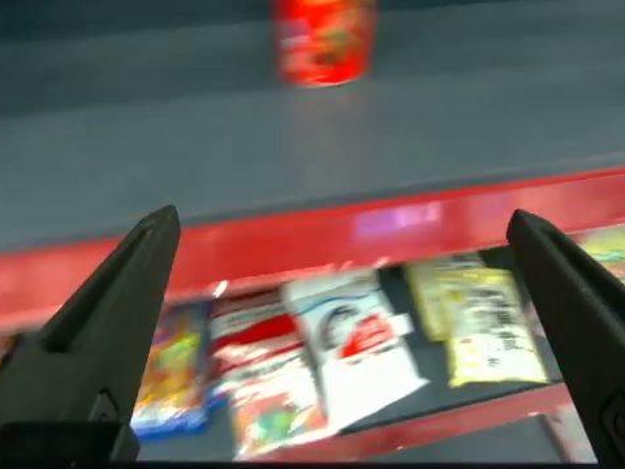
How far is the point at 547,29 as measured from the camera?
0.446 m

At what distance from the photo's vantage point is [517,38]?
0.427 metres

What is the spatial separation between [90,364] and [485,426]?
2.129ft

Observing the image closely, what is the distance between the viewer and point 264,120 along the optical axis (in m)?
0.315

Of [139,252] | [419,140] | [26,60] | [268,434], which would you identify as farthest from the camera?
[268,434]

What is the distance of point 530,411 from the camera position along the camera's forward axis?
2.011 feet

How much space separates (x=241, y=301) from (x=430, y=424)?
324 millimetres

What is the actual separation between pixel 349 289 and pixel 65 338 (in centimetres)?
57.7

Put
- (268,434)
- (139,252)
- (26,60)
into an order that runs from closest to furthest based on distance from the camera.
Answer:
(139,252) → (26,60) → (268,434)

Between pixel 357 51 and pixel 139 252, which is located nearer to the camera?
pixel 139 252

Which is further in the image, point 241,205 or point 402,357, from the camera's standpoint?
point 402,357

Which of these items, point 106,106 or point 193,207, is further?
point 106,106

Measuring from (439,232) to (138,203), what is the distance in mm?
180

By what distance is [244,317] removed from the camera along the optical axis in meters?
0.634

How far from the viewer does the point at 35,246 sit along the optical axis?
0.230 metres

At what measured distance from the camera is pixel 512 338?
622mm

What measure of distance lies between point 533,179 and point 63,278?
0.282 meters

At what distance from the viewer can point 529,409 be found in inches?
24.11

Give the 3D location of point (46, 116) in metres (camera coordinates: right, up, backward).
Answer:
(-0.201, 0.089, -0.323)

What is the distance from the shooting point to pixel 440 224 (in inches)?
10.22

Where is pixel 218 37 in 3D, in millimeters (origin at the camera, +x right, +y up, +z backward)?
(-94, 196, -427)

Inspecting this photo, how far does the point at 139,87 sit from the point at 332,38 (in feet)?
0.535

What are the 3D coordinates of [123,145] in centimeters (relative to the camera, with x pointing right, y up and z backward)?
(-13.0, 6.1, -29.3)
